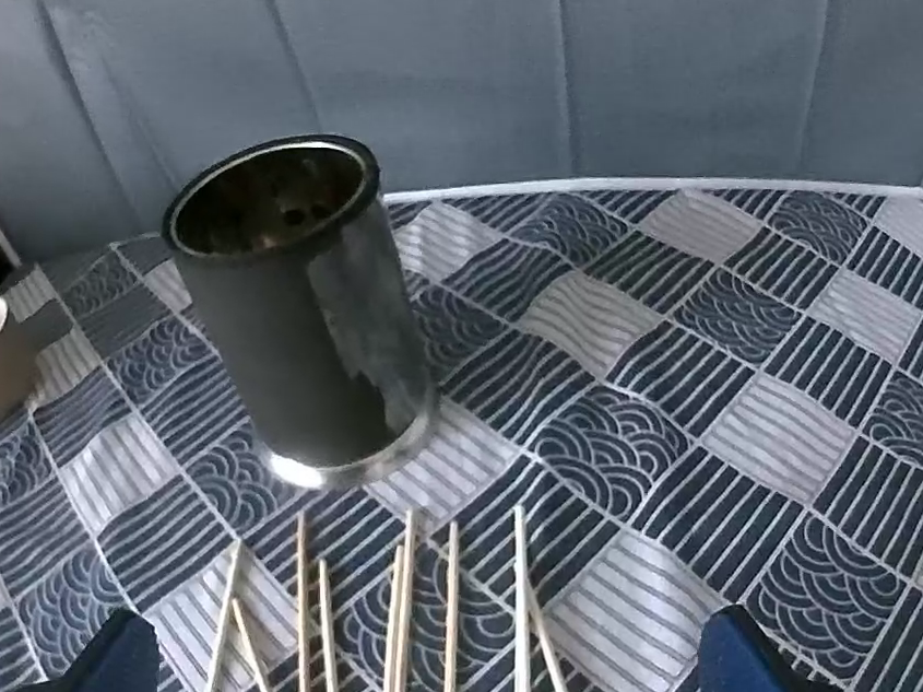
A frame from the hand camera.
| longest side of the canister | 19.7 centimeters. |
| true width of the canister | 10.0 centimeters. |
